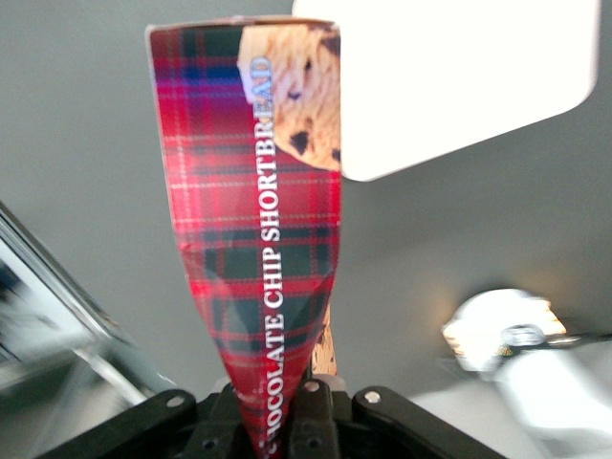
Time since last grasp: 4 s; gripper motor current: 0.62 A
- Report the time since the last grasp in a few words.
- 4 seconds
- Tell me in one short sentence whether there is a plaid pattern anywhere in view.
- Yes, there is a plaid pattern in view.
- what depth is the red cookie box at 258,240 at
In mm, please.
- approx. 81 millimetres
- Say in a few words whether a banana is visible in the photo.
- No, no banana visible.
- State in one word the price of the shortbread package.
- Unknown
